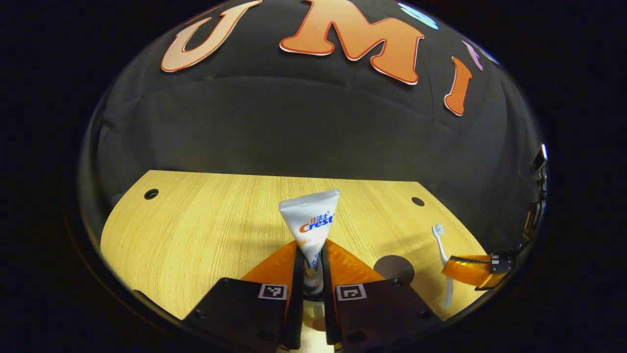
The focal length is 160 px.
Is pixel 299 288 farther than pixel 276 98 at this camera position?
No

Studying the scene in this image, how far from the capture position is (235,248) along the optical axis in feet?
0.82

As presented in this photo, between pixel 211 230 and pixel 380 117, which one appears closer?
pixel 211 230

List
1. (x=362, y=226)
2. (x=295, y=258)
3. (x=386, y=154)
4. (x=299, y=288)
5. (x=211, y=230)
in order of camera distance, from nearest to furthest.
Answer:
1. (x=299, y=288)
2. (x=295, y=258)
3. (x=211, y=230)
4. (x=362, y=226)
5. (x=386, y=154)

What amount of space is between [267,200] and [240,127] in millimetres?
227

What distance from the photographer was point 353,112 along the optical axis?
36.3cm

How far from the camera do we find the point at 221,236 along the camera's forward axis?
265 millimetres

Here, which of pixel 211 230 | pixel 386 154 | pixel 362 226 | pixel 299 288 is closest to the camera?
pixel 299 288

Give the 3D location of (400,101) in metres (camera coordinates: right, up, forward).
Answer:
(0.252, 0.252, 0.342)

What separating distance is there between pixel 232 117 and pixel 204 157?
0.17 meters

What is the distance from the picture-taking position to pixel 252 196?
0.39 m

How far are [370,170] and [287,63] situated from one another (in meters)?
0.44

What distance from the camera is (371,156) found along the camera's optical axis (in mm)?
458

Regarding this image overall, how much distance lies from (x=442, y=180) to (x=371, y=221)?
1.789 feet

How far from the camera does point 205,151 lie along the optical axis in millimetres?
375

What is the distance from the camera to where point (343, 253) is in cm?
11.8

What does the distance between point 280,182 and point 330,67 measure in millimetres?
386

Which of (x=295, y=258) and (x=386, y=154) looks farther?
(x=386, y=154)

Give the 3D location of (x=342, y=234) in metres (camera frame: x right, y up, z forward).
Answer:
(0.066, -0.139, 0.326)

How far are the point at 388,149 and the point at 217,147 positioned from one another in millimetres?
512

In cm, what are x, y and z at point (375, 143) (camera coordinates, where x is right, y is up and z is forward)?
(19.0, 12.1, 43.2)

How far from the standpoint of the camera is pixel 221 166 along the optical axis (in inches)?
16.40

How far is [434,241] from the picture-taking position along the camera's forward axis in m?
0.31
